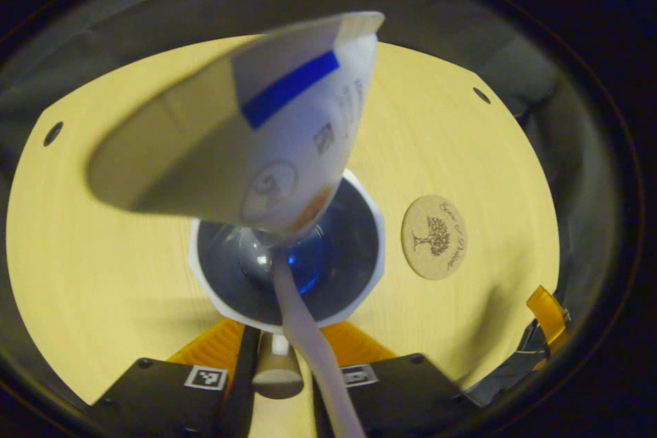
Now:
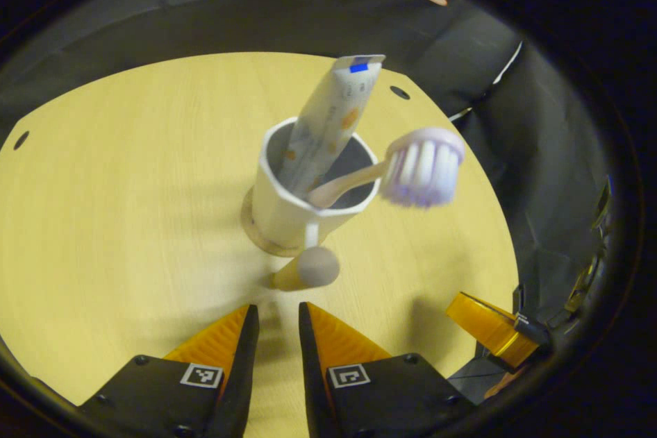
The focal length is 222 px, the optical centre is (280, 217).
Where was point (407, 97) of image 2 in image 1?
[487, 100]
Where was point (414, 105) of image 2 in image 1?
[494, 107]
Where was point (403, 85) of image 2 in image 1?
[481, 87]
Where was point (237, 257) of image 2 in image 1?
[387, 273]
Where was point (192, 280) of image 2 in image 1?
hidden
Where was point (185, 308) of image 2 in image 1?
hidden
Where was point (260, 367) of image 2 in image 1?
hidden
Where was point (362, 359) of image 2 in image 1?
on the gripper
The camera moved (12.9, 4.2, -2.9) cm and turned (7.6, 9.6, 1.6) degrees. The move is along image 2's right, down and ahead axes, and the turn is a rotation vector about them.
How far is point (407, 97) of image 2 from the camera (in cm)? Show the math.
Match in image 1: (487, 100)
Lens distortion: too large to triangulate
Depth ≈ 45.6 cm
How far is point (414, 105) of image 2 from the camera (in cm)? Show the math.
Match in image 1: (494, 107)
Lens distortion: too large to triangulate
Depth ≈ 44.8 cm
